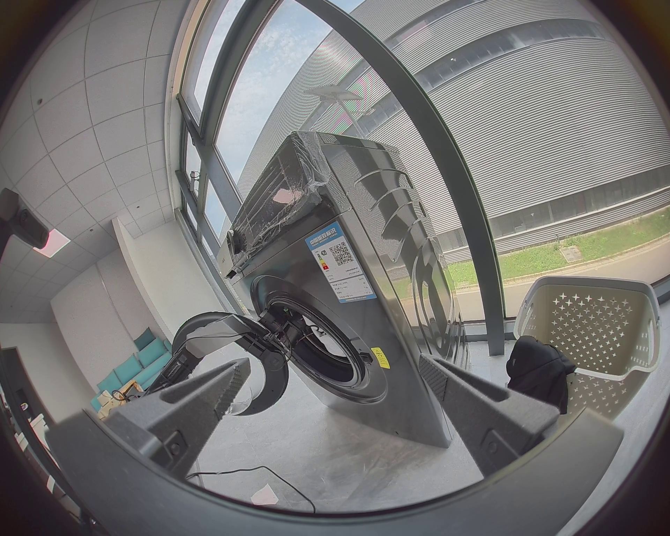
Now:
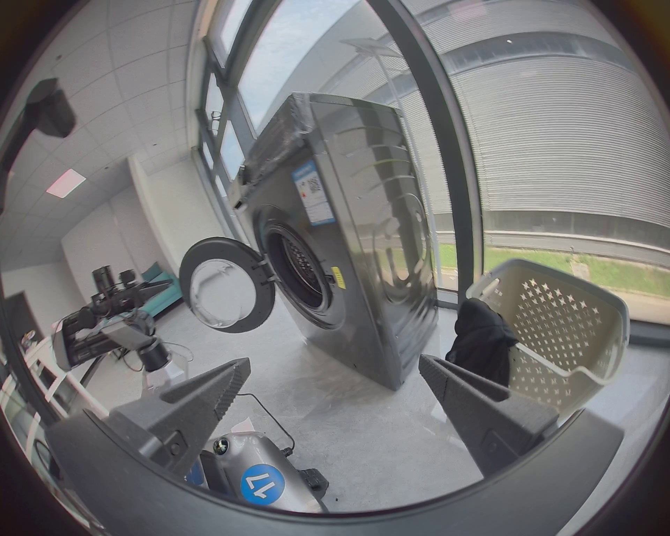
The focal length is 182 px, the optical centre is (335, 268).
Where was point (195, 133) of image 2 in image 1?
[178, 194]
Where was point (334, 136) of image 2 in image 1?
[355, 186]
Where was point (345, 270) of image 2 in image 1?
[389, 348]
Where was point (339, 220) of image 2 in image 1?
[381, 295]
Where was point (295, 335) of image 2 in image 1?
[313, 404]
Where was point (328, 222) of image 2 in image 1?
[366, 298]
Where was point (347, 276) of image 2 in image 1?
[391, 355]
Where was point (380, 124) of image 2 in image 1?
[388, 165]
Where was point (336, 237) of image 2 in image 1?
[377, 314]
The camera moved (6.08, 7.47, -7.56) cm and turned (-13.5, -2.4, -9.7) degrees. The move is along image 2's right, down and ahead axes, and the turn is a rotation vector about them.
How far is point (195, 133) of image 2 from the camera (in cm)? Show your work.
Match in image 1: (178, 194)
Lens distortion: too large to triangulate
Depth by eye ≈ 256.3 cm
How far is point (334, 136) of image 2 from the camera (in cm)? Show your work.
Match in image 1: (355, 186)
Lens distortion: too large to triangulate
Depth by eye ≈ 27.7 cm
